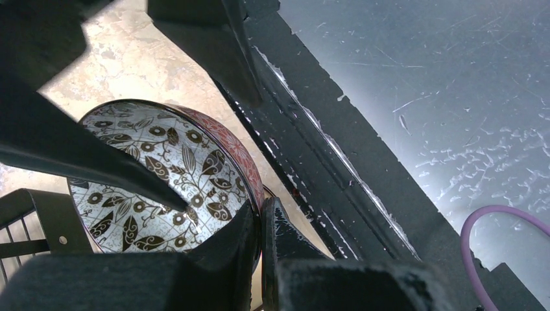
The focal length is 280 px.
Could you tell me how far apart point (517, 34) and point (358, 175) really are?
The estimated distance from point (358, 175) to point (517, 34) is 25.8 cm.
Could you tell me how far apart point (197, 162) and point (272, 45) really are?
The estimated distance from point (272, 45) to point (197, 162) is 22.3 cm.
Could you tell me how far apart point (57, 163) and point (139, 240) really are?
The estimated distance from point (139, 240) to point (57, 163) is 11.5 cm.
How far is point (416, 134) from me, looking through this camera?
Point (416, 134) has a depth from the camera of 30.9 cm.
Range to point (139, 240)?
Point (139, 240) sits 18.1 cm from the camera.
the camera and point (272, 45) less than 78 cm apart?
yes
